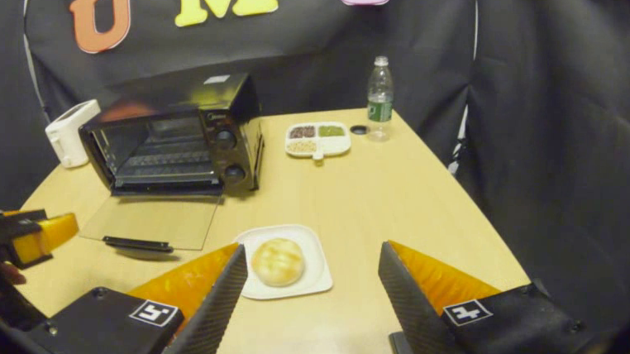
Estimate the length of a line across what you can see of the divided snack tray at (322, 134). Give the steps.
Actual size ≈ 15.5 cm
Edges: (285, 141), (350, 137)
Apparent size = √((350 − 285)² + (141 − 137)²) = 65 px
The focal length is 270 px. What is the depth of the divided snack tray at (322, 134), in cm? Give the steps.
Distance from the camera = focal length × actual size ÷ apparent size = 270 × 15.5 ÷ 65 = 64.4 cm
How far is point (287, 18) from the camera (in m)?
0.775
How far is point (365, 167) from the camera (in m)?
0.537
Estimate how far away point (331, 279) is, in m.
0.308
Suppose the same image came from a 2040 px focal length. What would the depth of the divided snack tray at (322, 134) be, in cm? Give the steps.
Distance from the camera = focal length × actual size ÷ apparent size = 2040 × 15.5 ÷ 65 = 486.5 cm
